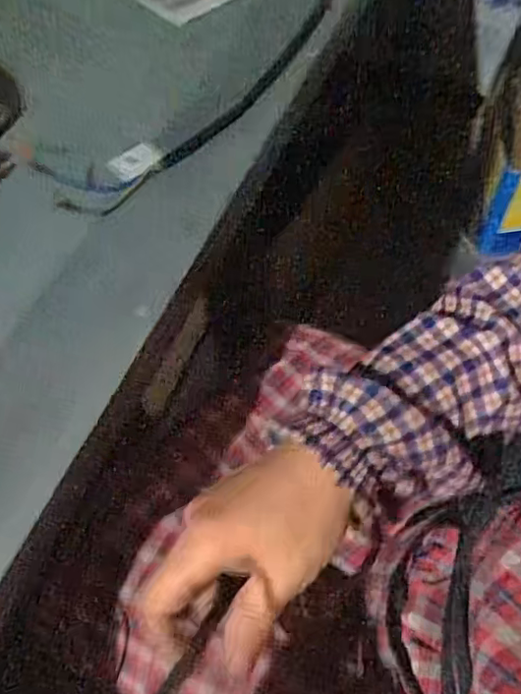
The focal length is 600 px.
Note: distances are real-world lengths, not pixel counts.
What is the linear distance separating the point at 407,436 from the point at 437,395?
30 mm

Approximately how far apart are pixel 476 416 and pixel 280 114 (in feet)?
1.183

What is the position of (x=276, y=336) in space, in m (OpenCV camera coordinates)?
(0.015, -0.005, 0.594)

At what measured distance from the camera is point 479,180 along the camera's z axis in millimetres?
1120

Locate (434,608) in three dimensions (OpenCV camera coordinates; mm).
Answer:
(104, 160, 346)

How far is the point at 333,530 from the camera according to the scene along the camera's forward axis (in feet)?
0.919

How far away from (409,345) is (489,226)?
962 mm

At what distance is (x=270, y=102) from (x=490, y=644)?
1.529 feet

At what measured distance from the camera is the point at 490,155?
1.078m

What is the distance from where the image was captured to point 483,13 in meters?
1.126

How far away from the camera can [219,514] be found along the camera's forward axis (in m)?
0.275

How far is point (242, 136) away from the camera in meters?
0.547

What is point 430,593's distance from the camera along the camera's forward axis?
1.169ft

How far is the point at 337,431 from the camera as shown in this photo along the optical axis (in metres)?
0.286

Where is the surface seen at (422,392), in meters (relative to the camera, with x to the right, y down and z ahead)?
(0.081, 0.026, 0.302)

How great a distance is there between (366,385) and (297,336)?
31.2 cm

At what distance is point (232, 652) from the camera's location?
0.268 meters
